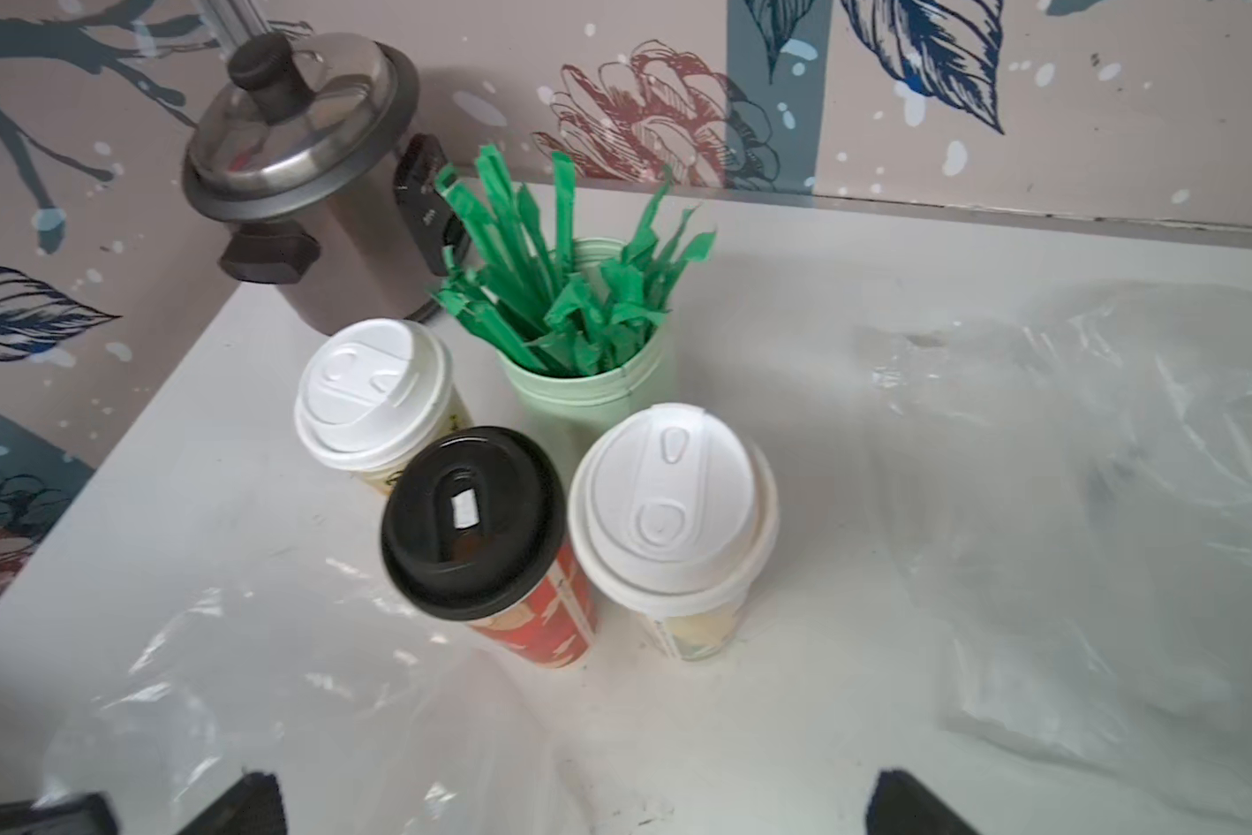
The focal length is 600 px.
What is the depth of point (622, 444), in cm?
26.2
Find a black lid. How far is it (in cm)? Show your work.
Position in the image: (483, 482)
Opposite edges: (402, 593), (543, 453)
Span in the image = sqrt((543 - 402)**2 + (593 - 453)**2) = 199 px
True span ~ 8.6 cm
Depth = focal length * true span / span in the image = 600 * 8.6 / 199 = 25.9 cm
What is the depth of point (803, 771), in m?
0.347
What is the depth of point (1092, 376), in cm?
37.6
